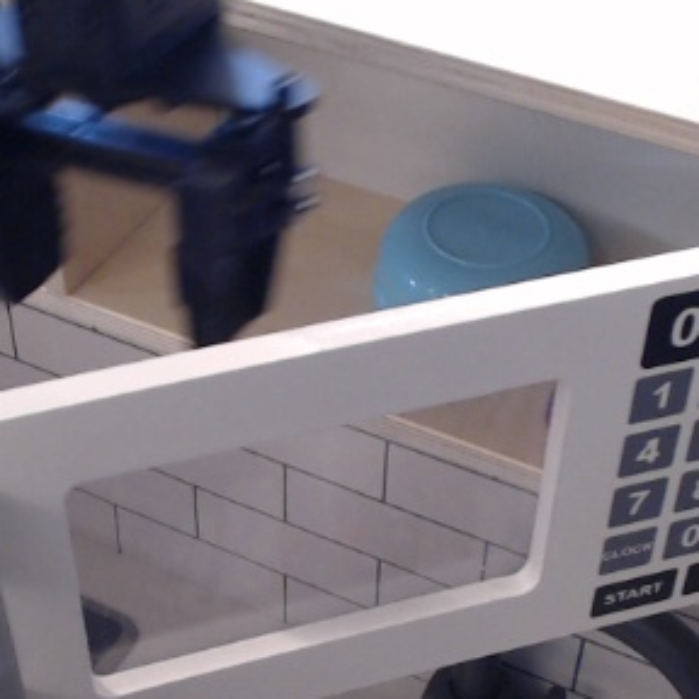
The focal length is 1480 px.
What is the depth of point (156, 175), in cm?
32.8
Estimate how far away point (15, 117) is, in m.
0.339
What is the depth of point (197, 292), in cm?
33.1
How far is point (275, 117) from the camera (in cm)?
30.1
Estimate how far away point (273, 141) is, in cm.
30.9
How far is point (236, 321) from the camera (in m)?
0.350
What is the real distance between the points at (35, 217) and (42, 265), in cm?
1.4
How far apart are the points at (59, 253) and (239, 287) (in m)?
0.060
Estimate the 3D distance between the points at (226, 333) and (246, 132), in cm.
4.7
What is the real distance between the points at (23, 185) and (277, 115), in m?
0.084
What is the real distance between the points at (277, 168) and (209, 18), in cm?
4.4
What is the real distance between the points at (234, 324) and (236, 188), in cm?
4.6
